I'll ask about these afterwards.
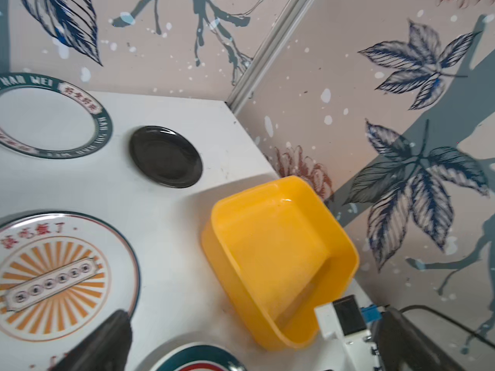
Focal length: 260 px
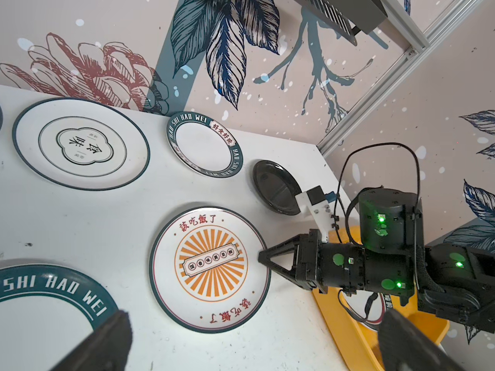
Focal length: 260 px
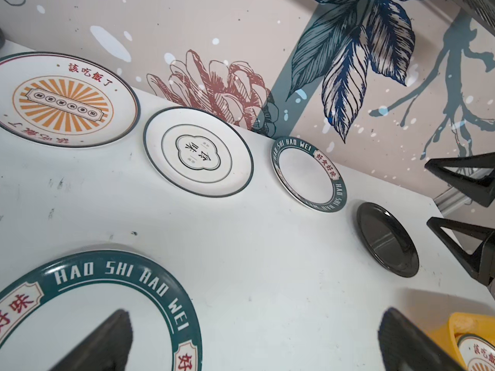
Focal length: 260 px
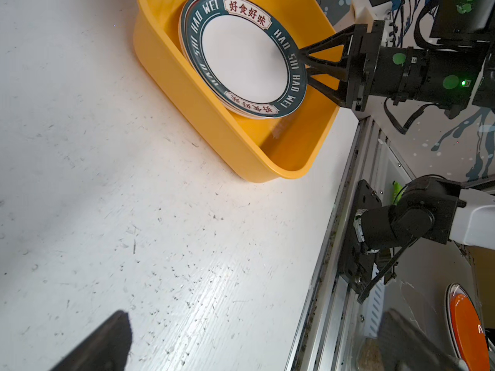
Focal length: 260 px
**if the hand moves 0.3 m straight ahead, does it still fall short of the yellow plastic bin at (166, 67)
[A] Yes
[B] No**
B

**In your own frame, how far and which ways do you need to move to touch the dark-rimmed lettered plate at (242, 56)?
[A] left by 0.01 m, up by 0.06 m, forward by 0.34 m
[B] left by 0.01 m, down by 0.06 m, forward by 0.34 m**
A

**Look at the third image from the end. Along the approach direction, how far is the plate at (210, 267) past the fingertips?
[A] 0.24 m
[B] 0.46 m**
A

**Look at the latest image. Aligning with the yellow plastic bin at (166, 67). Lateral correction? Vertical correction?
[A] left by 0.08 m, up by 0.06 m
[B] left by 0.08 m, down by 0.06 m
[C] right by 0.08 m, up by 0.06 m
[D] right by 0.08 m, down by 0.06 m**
A

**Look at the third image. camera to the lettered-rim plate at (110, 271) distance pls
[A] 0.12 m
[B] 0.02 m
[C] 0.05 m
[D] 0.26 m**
D

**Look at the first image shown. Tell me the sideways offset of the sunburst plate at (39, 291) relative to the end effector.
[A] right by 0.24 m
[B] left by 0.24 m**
B

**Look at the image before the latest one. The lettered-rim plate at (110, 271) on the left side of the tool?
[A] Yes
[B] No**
A

